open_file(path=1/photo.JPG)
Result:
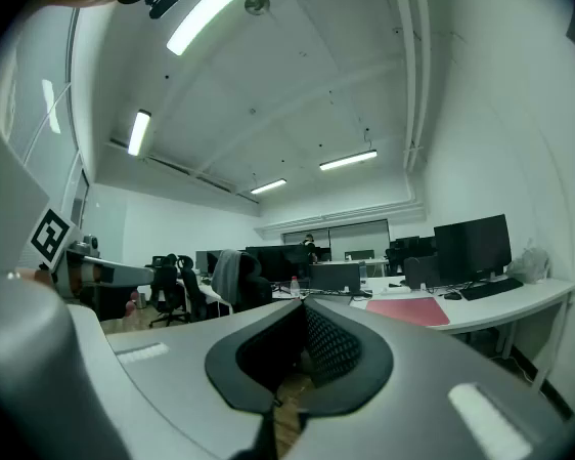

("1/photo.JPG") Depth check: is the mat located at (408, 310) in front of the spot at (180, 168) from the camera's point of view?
Yes
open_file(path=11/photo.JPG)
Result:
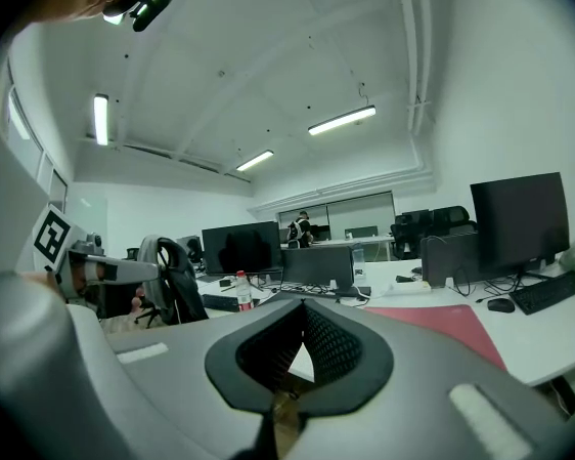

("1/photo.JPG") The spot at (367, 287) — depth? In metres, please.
Looks like 1.27 m.
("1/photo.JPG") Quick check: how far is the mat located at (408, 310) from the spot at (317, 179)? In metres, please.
About 4.52 m.
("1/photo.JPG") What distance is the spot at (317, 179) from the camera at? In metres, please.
4.67 m from the camera.
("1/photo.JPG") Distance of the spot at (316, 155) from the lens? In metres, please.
3.50 m from the camera.
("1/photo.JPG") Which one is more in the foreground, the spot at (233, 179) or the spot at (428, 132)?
Pretty sure it's the spot at (428, 132).
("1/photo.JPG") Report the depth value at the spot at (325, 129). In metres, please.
Somewhere near 2.66 m.
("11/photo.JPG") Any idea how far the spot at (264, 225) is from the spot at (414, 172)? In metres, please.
Roughly 3.27 m in a straight line.
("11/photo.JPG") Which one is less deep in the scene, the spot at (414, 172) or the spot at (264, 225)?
Pretty sure it's the spot at (264, 225).
